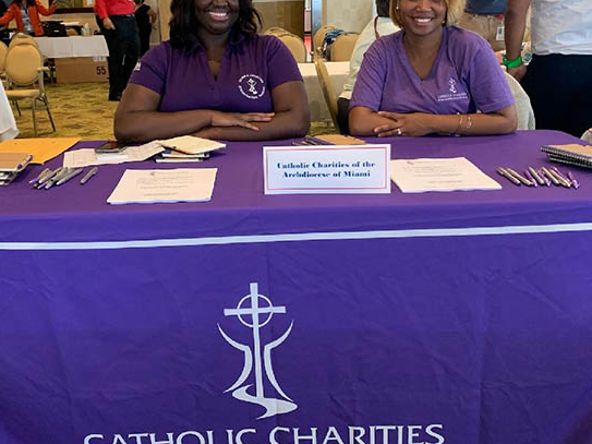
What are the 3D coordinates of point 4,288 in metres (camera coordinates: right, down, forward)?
(-0.57, 0.13, 1.20)

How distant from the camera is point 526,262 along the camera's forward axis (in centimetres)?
124

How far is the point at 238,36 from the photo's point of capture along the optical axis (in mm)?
2038

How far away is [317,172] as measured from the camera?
126cm

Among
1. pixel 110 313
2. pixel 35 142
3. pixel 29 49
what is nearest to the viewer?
pixel 110 313

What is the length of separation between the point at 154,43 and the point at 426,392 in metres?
10.1

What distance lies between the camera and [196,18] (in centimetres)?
199

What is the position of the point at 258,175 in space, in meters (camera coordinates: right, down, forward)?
(-0.08, -0.11, 1.40)

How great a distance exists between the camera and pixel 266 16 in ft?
29.2

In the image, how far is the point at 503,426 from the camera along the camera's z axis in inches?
53.9

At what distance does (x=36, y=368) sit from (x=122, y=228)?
36 cm

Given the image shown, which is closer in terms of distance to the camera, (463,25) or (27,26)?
(463,25)

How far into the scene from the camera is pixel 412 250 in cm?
123

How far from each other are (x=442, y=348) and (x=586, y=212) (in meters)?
0.38

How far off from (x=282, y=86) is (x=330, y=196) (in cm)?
85

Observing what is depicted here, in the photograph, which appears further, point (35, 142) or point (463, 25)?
point (463, 25)

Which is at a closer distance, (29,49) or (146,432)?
(146,432)

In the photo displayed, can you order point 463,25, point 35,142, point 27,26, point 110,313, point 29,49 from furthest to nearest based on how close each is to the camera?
point 27,26, point 29,49, point 463,25, point 35,142, point 110,313

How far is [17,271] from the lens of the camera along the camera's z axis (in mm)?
1186

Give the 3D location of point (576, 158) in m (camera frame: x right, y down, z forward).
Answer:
(0.61, -0.14, 1.41)

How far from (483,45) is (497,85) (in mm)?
156

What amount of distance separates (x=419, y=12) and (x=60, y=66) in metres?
8.77

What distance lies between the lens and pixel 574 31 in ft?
7.66
